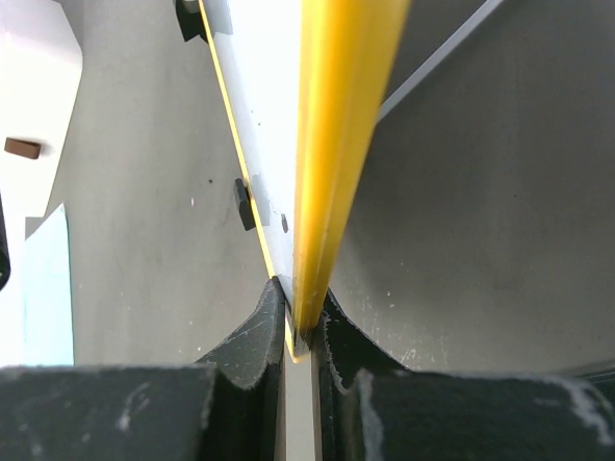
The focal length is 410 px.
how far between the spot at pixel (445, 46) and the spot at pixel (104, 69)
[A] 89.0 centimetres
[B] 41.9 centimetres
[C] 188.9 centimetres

B

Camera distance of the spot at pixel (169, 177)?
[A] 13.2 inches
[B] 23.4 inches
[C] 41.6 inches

A

